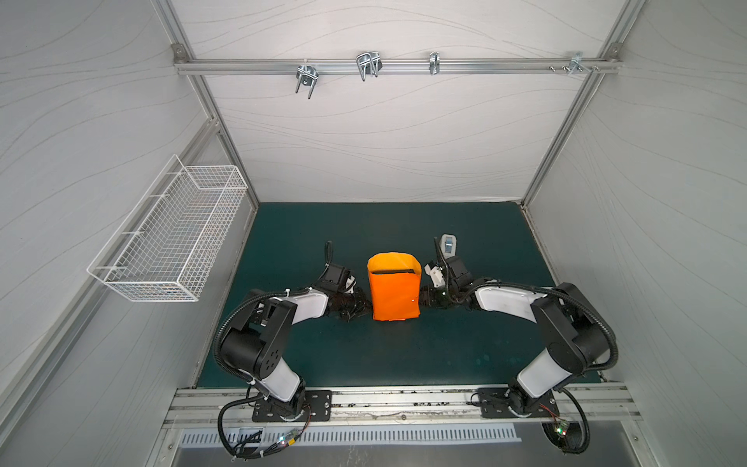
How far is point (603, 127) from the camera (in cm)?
86.2
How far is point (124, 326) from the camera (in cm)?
60.9
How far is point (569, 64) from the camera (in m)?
0.798
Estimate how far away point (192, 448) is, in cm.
69.8
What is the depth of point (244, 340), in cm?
46.9
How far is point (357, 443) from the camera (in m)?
0.705
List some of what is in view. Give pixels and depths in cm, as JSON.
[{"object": "aluminium cross rail", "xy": [593, 65], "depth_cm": 82.9}, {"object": "white vent strip", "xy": [456, 433], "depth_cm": 71.6}, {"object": "white wire basket", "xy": [169, 245], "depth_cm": 70.3}]
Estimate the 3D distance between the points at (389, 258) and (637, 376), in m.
0.725
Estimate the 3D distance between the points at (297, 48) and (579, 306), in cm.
92.2
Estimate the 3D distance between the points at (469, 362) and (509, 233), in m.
0.552
